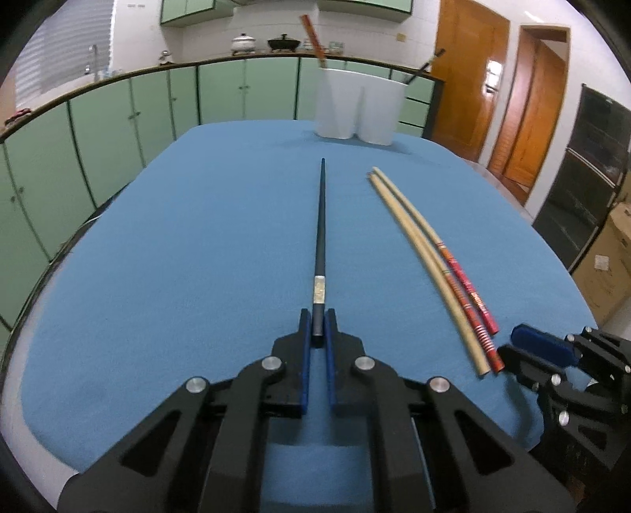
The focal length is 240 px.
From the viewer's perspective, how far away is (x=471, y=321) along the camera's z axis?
0.13 m

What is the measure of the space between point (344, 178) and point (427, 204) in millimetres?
97

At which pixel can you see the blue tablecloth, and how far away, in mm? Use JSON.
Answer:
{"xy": [197, 245], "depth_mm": 166}

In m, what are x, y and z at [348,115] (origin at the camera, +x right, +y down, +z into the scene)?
(0.052, -0.238, 0.351)

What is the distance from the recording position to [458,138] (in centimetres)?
217.5

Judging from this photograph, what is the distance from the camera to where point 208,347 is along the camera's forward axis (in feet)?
0.37

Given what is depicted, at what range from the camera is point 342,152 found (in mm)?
325

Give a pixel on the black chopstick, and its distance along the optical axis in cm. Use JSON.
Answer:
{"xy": [320, 221], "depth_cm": 18.8}

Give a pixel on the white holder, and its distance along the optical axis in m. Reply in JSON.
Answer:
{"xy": [359, 105], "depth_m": 0.339}

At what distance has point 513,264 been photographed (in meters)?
0.19

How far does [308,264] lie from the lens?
0.16 meters

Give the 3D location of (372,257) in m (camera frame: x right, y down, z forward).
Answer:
(0.040, -0.001, 0.172)

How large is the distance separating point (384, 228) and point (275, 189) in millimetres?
111

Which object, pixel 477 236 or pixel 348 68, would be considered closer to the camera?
pixel 477 236

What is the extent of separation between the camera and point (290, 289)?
146mm

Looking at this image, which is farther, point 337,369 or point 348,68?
point 348,68

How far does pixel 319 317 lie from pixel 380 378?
6.1 centimetres

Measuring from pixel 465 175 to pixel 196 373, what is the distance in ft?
1.50

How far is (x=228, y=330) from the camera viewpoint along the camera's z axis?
4.78 inches
